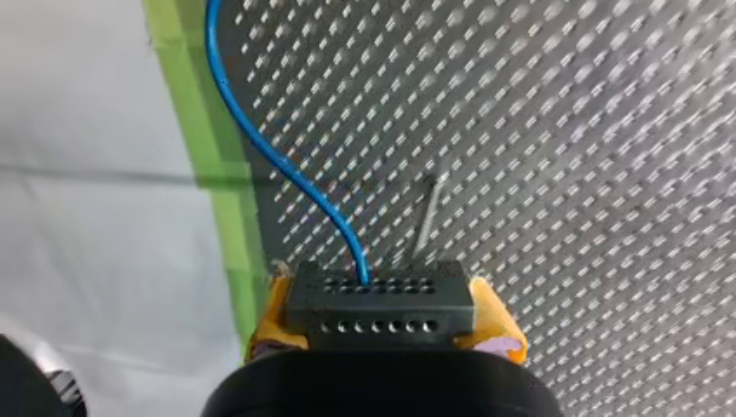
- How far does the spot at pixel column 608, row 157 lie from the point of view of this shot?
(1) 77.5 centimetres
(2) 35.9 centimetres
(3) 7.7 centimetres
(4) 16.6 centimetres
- 2
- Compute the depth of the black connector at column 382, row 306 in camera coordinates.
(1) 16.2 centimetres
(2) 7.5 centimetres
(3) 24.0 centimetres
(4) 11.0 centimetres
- 4
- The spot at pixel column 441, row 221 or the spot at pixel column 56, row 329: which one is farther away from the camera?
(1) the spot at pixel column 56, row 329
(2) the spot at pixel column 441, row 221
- 1
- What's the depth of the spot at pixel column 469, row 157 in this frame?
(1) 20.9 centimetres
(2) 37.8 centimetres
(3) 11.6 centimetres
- 2
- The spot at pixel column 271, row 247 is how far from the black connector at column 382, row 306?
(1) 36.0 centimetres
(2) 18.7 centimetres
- 1
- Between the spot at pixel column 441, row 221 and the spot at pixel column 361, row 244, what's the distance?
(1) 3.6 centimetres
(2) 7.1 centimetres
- 2
